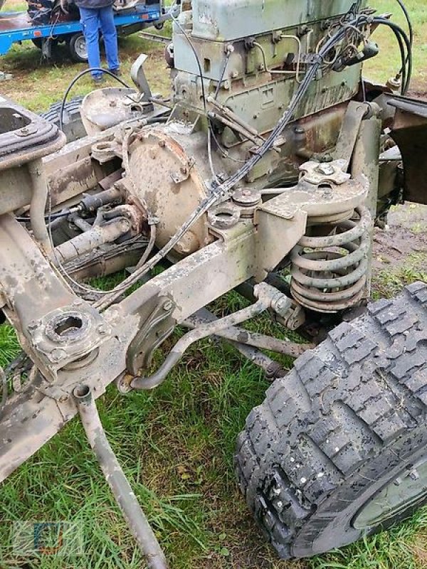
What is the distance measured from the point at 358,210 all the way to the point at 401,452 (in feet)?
3.57

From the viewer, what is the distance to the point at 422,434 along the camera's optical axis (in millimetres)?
2156

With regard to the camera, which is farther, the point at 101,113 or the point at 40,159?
the point at 101,113

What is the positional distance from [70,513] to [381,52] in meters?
8.53

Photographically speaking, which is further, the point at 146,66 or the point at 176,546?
the point at 146,66

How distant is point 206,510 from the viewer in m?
2.74

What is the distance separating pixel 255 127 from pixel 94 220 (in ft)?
3.05

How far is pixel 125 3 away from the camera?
9586mm

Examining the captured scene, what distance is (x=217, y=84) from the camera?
109 inches

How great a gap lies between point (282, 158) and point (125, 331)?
144cm

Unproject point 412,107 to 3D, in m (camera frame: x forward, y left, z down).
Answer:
(2.94, -0.95, -0.84)

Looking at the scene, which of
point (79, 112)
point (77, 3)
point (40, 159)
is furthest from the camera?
point (77, 3)

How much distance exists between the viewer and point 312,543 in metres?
2.35

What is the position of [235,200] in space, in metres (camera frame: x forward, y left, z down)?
(2.64, -0.10, -0.36)

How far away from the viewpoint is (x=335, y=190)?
8.52 feet

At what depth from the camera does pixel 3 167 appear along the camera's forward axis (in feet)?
5.53

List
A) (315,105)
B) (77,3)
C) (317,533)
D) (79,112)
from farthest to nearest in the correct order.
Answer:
1. (77,3)
2. (79,112)
3. (315,105)
4. (317,533)

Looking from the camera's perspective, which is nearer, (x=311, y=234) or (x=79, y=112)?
(x=311, y=234)

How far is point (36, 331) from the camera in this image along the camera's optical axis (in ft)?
6.00

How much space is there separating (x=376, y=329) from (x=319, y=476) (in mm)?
571

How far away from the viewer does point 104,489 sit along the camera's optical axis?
2.79 meters

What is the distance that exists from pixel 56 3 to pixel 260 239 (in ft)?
26.4

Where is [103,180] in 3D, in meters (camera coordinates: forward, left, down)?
(3.24, 0.58, -0.55)
